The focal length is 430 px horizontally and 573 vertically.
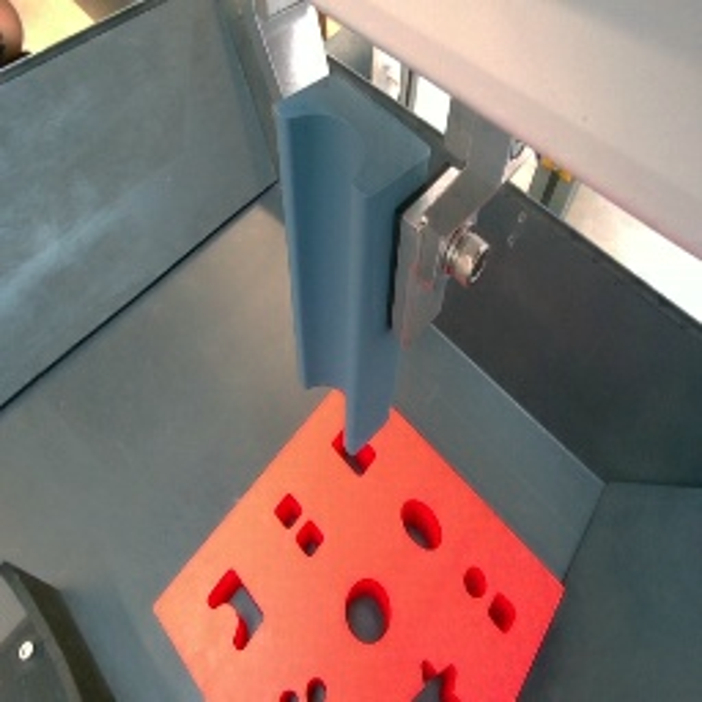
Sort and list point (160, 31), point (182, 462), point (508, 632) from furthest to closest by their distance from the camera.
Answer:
point (160, 31)
point (182, 462)
point (508, 632)

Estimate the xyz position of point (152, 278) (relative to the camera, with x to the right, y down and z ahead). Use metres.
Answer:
(-0.230, -0.066, 0.514)

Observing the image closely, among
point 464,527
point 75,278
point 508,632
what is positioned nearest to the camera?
point 508,632

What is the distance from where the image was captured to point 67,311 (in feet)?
1.538

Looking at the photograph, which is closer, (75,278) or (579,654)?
(579,654)

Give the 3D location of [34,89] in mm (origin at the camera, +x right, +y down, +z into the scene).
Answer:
(-327, -209, 450)

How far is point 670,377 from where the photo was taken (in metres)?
0.350

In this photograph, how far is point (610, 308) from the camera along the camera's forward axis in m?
0.363

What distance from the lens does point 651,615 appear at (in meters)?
0.325

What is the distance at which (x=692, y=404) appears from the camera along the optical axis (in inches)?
13.62

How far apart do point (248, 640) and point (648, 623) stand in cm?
31.2

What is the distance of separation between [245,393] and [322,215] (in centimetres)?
34.7

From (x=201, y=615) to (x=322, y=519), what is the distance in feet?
0.349

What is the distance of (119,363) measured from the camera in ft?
1.546

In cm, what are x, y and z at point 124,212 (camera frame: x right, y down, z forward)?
(-25.5, -12.2, 49.7)

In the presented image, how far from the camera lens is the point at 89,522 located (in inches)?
15.69

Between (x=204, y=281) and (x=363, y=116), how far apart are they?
442 mm

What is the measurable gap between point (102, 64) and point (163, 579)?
0.425 meters

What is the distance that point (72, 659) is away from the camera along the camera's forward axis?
0.315 m

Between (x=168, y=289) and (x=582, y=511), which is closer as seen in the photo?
(x=582, y=511)

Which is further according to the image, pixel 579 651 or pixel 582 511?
pixel 582 511

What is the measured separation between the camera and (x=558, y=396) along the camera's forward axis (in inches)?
16.89

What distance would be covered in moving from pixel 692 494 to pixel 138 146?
24.63 inches
